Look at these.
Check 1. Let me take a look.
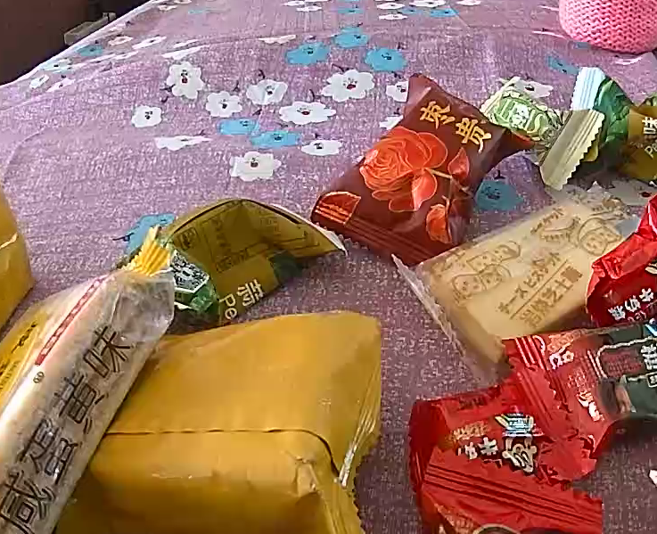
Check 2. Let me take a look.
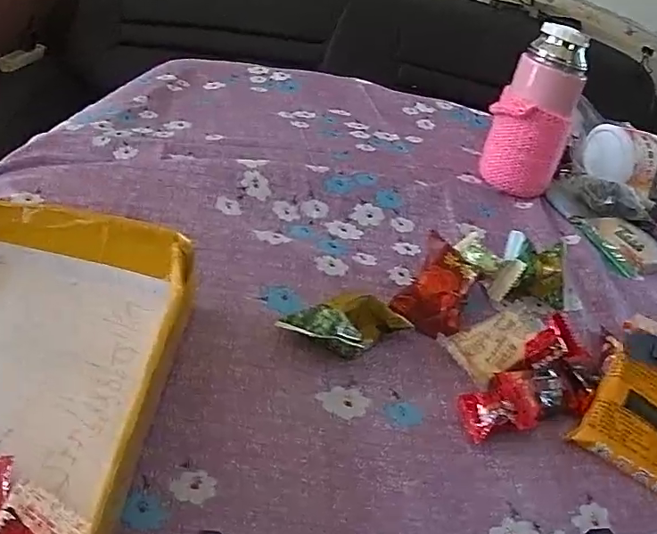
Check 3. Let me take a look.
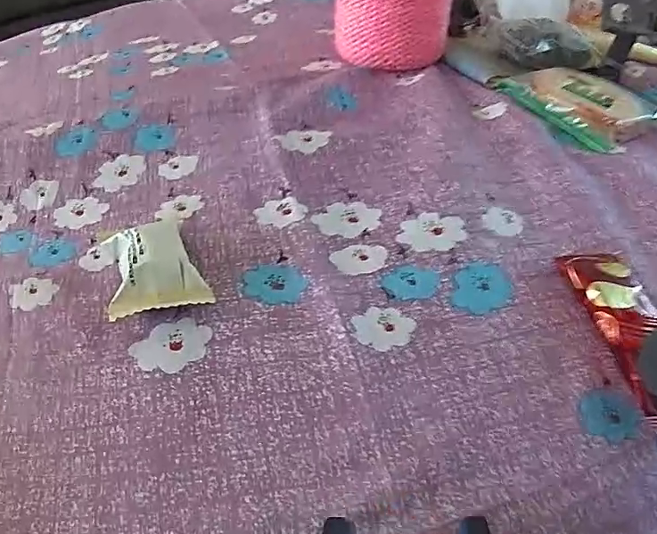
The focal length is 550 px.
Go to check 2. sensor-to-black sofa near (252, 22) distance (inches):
58.2
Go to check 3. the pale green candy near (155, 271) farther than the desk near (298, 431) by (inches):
1.2
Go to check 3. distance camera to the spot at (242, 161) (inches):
10.0
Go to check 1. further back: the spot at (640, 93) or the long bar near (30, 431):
spot at (640, 93)
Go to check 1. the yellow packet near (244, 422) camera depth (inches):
3.9
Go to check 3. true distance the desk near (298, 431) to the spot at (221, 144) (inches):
6.4
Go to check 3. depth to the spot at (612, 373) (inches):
6.5
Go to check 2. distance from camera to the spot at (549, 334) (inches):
12.6
